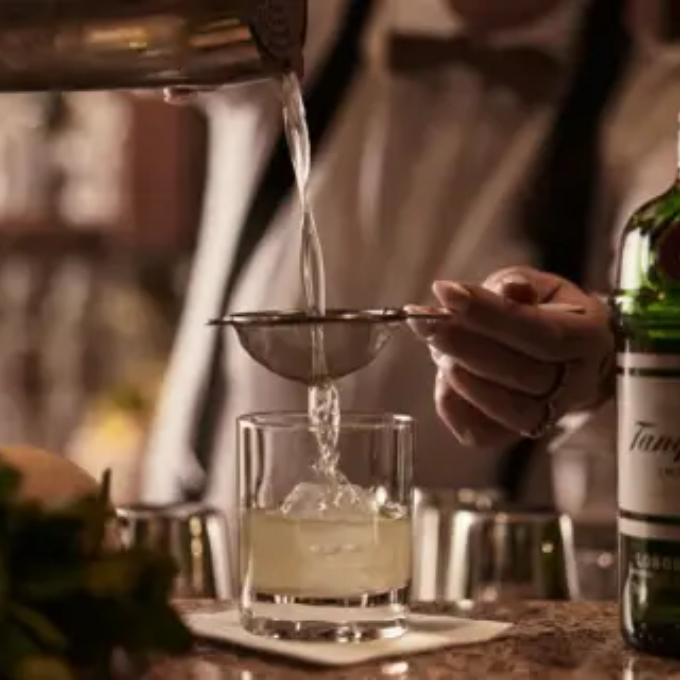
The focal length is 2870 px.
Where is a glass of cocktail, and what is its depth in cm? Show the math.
Position in the image: (326, 525)
Edge pixels: (324, 419), (326, 640)
Apparent size = √((326 − 324)² + (640 − 419)²) = 221 px
Physical size ≈ 10.3 cm
Depth = focal length × physical size / apparent size = 2870 × 10.3 / 221 = 133.8 cm
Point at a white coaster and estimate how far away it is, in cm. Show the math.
Position in the image: (360, 649)
Edge pixels: (190, 627), (508, 627)
Apparent size = 508 − 190 = 318 px
Physical size ≈ 14.9 cm
Depth = focal length × physical size / apparent size = 2870 × 14.9 / 318 = 134.5 cm
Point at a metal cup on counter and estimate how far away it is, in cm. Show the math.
Position in the image: (511, 557)
Edge pixels: (449, 557), (572, 557)
Apparent size = 572 − 449 = 123 px
Physical size ≈ 7.0 cm
Depth = focal length × physical size / apparent size = 2870 × 7.0 / 123 = 163.3 cm
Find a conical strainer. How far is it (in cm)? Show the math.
Position in the image: (332, 330)
Edge pixels: (209, 321), (579, 313)
Apparent size = √((579 − 209)² + (321 − 313)²) = 370 px
Physical size ≈ 17.8 cm
Depth = focal length × physical size / apparent size = 2870 × 17.8 / 370 = 138.1 cm
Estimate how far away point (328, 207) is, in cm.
213.4
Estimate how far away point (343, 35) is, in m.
2.09
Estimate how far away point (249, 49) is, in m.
1.46
